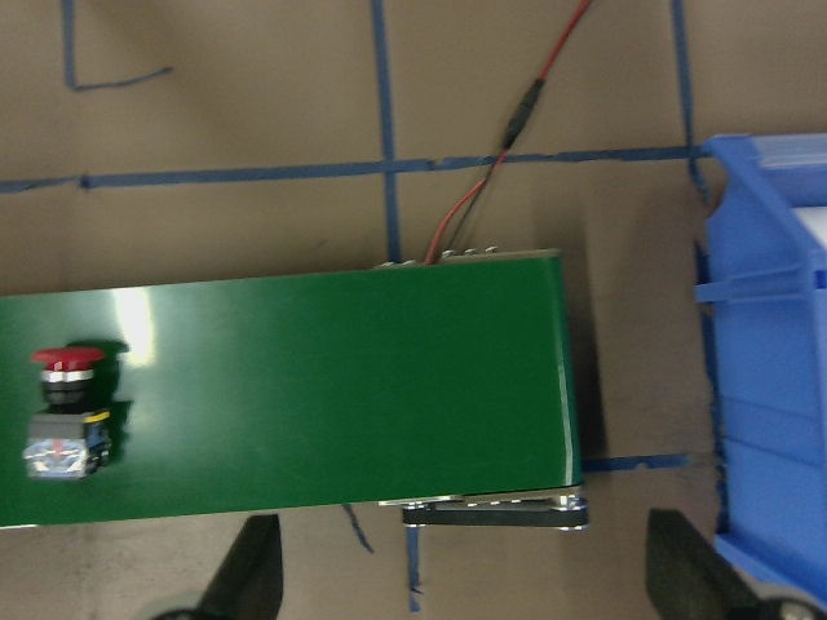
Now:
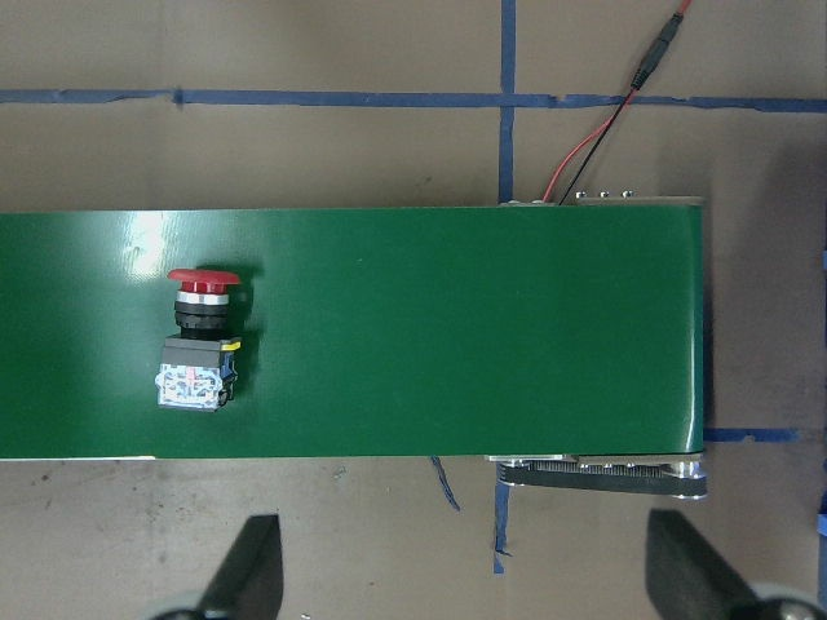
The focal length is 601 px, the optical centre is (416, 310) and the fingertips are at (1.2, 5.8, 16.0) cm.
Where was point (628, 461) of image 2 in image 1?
[513, 498]
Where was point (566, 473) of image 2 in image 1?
[464, 511]
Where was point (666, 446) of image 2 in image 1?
[544, 481]
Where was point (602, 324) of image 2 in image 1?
[474, 372]
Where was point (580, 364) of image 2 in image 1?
[456, 411]
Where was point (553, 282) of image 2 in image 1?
[424, 336]
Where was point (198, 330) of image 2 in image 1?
[63, 404]
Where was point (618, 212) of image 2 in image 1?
[481, 268]
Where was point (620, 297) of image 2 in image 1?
[490, 346]
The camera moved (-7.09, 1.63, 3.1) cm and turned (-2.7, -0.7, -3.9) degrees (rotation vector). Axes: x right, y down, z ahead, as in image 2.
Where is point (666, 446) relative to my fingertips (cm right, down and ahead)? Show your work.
Match in image 1: (544, 481)
Lens distortion: small
Without the rotation = (544, 481) rotated by (2.7, 0.7, 3.9) degrees = (539, 460)
Disparity in x = 539 - 666 = -127 px
Pixels from centre = 539 - 416 = 123 px
Depth = (focal length * move right - pixels from centre * move ahead) / disparity = (601 * (-7.09) - 123 * 3.1) / (-127) = (-4261.09 - 381.3) / (-127) = -4642.39 / (-127) = 36.6 cm
Right of the camera = (x - centre x) * depth / focal length = (666 - 416) * 36.6 / 601 = 15.2 cm
Down from the camera = (y - centre y) * depth / focal length = (446 - 310) * 36.6 / 601 = 8.3 cm
Offset = (right, down, depth) - fingertips = (15.2, 8.3, 36.6) - (1.2, 5.8, 16.0) = (14.0, 2.5, 20.6) cm
Would the fingertips close on that exact spot? no
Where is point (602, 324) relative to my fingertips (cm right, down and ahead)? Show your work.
Match in image 1: (474, 372)
Lens distortion: small
Without the rotation = (474, 372) rotated by (2.7, 0.7, 3.9) degrees = (478, 348)
Disparity in x = 478 - 602 = -124 px
Pixels from centre = 478 - 416 = 62 px
Depth = (focal length * move right - pixels from centre * move ahead) / disparity = (601 * (-7.09) - 62 * 3.1) / (-124) = (-4261.09 - 192.2) / (-124) = -4453.29 / (-124) = 35.9 cm
Right of the camera = (x - centre x) * depth / focal length = (602 - 416) * 35.9 / 601 = 11.1 cm
Down from the camera = (y - centre y) * depth / focal length = (324 - 310) * 35.9 / 601 = 0.8 cm
Offset = (right, down, depth) - fingertips = (11.1, 0.8, 35.9) - (1.2, 5.8, 16.0) = (9.9, -5.0, 19.9) cm
Would the fingertips close on that exact spot? no
